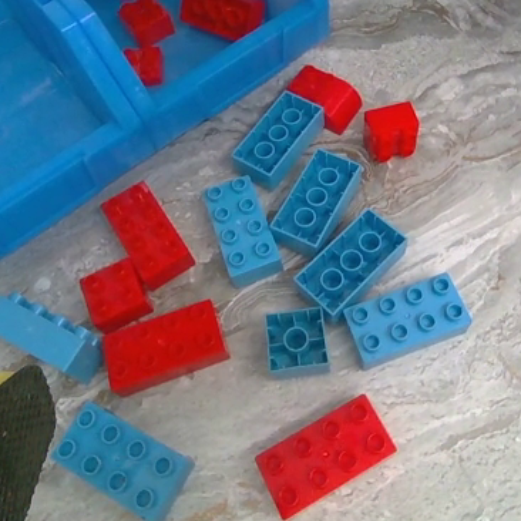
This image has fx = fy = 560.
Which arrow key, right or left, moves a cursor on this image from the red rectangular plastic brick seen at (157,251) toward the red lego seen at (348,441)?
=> Right.
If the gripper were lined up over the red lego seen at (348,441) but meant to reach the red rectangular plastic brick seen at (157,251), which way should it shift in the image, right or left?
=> Left.
